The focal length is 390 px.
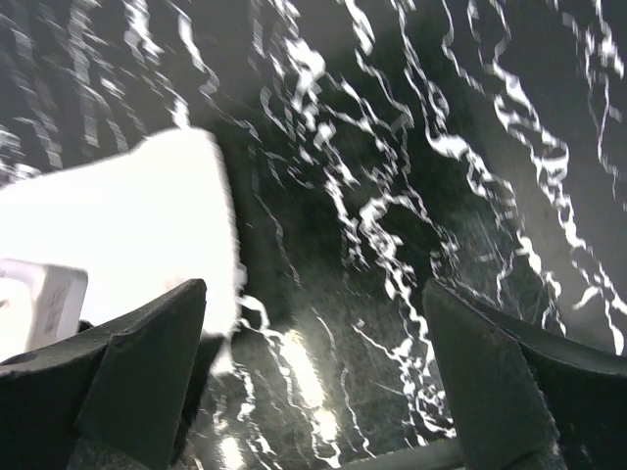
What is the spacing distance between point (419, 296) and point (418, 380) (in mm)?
75

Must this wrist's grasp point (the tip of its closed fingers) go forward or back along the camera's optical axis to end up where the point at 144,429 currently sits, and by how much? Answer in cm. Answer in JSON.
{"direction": "back", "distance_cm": 5.2}

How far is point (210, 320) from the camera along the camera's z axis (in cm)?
36.6

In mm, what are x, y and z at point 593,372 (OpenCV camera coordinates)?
(45, 22, 62)

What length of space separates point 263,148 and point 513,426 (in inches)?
11.75

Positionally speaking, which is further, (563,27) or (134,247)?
(134,247)

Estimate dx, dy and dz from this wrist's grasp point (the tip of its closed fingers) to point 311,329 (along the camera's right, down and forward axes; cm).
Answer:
(-0.4, 6.2, 19.8)

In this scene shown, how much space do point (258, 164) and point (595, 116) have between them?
26.8 cm

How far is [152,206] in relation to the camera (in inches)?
14.31

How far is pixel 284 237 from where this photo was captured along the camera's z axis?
344 mm

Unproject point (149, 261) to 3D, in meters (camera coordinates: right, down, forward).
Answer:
(-0.163, 0.022, 0.372)

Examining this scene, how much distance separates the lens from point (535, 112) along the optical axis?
29.2 cm

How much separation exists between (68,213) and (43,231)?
0.120ft

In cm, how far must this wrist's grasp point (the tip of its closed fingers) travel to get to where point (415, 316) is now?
20.2

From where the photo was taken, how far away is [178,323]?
0.397ft

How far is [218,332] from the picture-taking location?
1.201 ft

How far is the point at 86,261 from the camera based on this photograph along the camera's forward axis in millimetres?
386

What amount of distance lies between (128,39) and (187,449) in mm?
406

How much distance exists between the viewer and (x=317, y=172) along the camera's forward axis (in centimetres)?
33.2

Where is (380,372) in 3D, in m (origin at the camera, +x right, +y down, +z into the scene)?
(0.056, 0.118, 0.337)

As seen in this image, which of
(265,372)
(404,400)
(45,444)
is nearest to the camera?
(45,444)

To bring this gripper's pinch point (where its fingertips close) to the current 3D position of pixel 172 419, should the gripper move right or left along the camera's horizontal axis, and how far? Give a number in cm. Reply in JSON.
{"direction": "left", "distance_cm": 4.2}

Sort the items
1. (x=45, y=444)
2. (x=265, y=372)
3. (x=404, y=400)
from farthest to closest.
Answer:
(x=265, y=372), (x=404, y=400), (x=45, y=444)

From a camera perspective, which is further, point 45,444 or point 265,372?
point 265,372

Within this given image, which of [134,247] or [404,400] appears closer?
[404,400]

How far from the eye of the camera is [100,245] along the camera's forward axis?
38.0 centimetres

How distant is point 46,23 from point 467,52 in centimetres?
39.7
